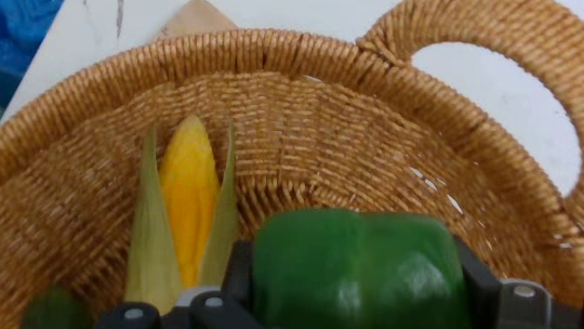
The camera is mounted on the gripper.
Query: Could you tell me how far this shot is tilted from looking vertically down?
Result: About 16 degrees
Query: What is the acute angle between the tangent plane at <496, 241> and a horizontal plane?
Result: About 69 degrees
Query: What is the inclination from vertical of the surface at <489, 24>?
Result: About 67 degrees
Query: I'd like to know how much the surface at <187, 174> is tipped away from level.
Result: About 15 degrees
